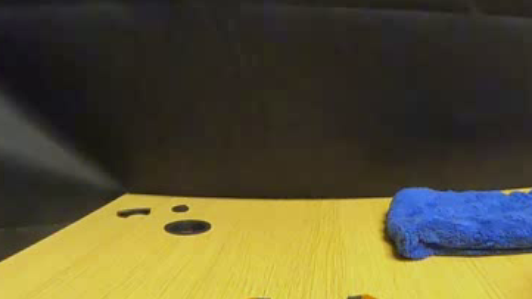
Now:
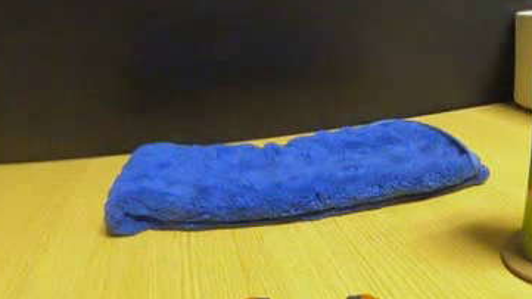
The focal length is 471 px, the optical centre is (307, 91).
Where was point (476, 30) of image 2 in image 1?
out of view
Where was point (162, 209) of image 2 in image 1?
[452, 237]
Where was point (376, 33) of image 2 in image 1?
out of view
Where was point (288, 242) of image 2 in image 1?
out of view
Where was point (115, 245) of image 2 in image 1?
[412, 266]
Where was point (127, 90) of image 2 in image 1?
[398, 137]
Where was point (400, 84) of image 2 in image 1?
out of view
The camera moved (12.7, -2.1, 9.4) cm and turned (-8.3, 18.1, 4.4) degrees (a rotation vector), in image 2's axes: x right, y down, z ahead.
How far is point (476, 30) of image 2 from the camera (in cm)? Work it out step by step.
In image 1: out of view, so can't triangulate
Depth ≈ 60.5 cm
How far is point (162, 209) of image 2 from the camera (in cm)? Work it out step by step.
In image 1: (452, 237)
Lens distortion: too large to triangulate
Depth ≈ 36.6 cm
